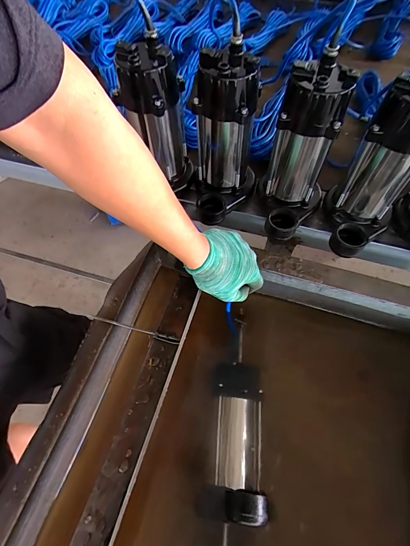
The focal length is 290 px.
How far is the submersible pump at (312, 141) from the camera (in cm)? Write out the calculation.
Edge pixels: (335, 47), (276, 242)
Real size: about 33.1 cm
Size in pixels = sqrt((335 - 276)^2 + (242 - 47)^2) = 204 px
Distance = focal length * real size / size in pixels = 290 * 33.1 / 204 = 47.1 cm
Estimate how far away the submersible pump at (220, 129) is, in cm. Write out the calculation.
Edge pixels: (222, 48), (221, 221)
Real size: about 29.1 cm
Size in pixels = sqrt((222 - 221)^2 + (221 - 48)^2) = 173 px
Distance = focal length * real size / size in pixels = 290 * 29.1 / 173 = 48.8 cm
